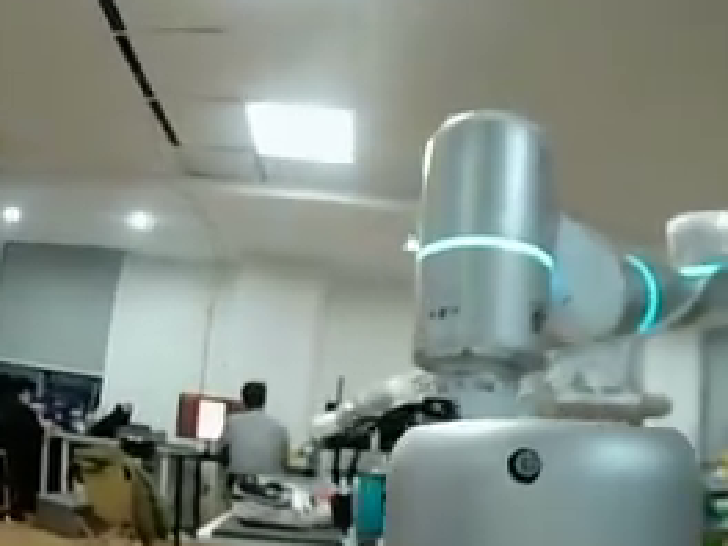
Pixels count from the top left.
point <461, 415> / point <602, 139> distance (m)	2.89
estimated depth of point <106, 351> (m)	4.94
distance from camera to point <219, 257> (m)	5.23
distant one of point <602, 139>, point <552, 238>	point <602, 139>
